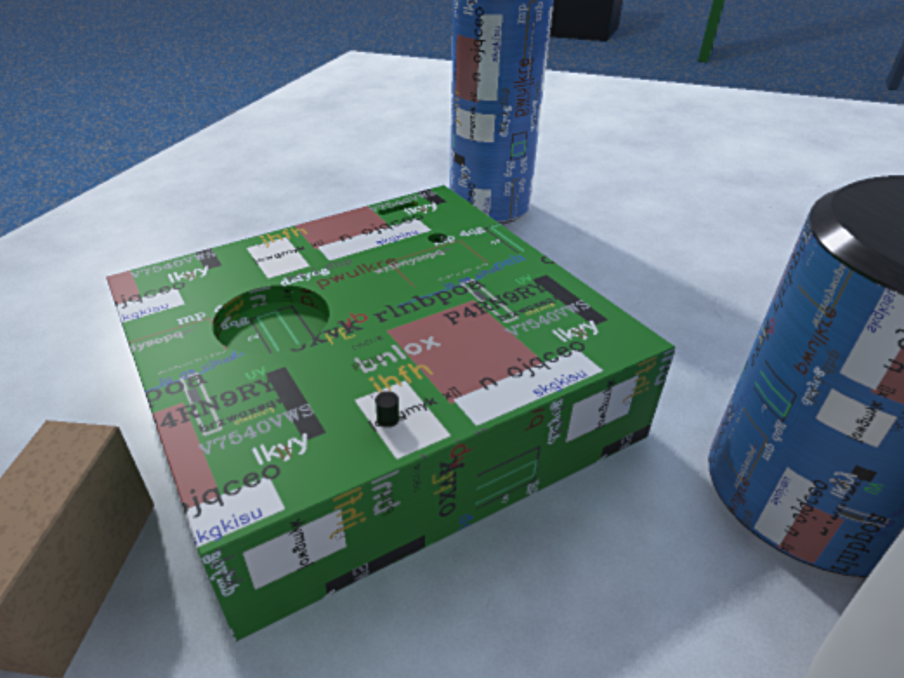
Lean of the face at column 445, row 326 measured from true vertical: 90 deg
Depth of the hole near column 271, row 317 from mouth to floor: 1 cm
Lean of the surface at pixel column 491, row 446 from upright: 0 deg
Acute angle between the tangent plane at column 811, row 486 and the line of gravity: 0 deg
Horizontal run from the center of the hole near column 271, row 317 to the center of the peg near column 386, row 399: 7 cm
